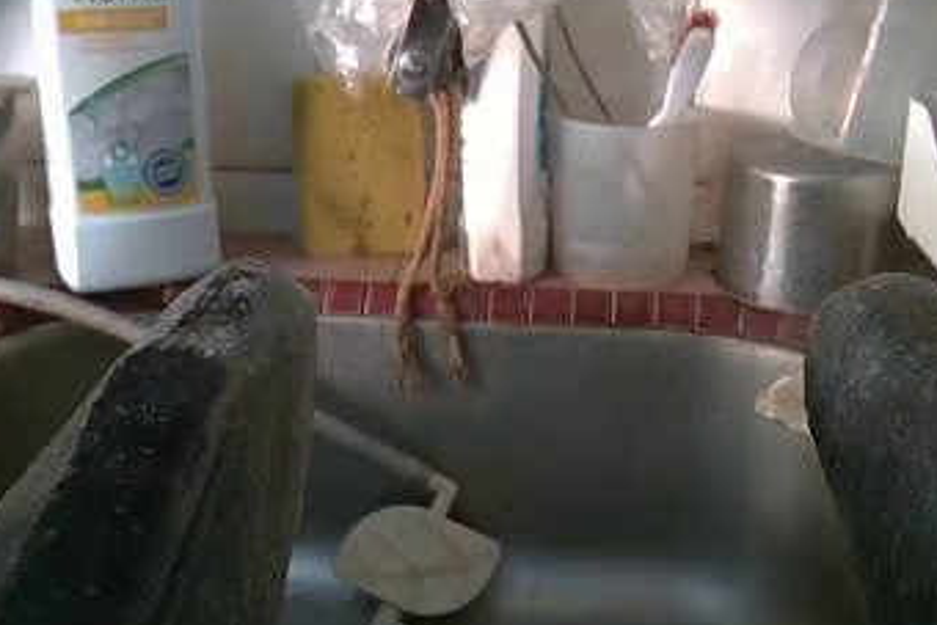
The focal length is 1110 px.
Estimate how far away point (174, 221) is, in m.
0.53
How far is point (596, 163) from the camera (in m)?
0.53
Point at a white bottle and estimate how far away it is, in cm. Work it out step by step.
Pixel: (128, 53)
Edge pixels: (34, 35), (199, 23)
Span in the image = sqrt((199 - 34)^2 + (35 - 23)^2) = 165 px
True span: about 7.2 cm
Depth = focal length * true span / span in the image = 1110 * 7.2 / 165 = 48.4 cm
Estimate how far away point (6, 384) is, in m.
0.50
